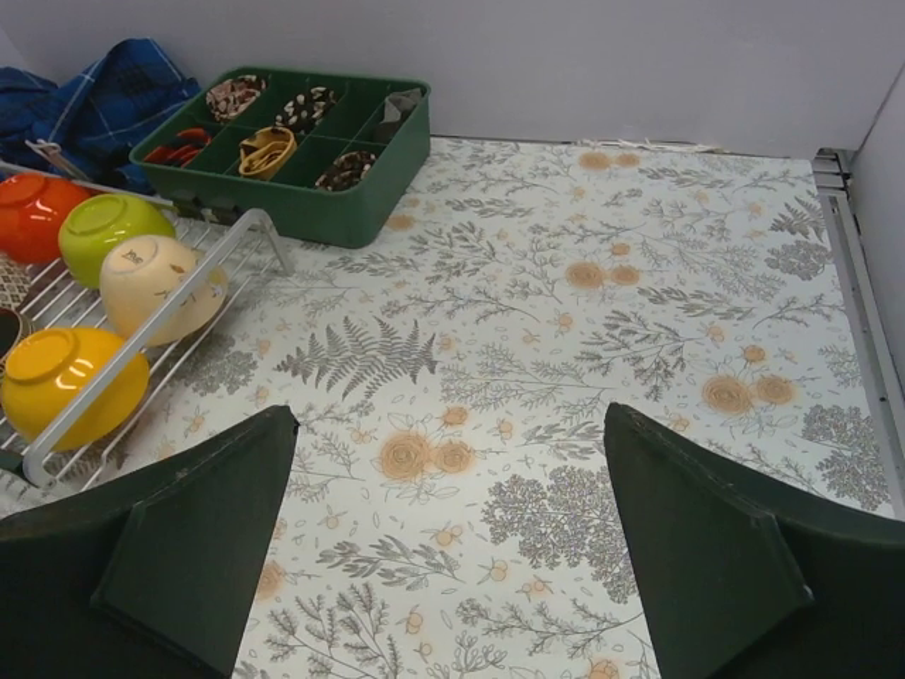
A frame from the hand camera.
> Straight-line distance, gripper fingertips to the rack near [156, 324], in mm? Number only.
393
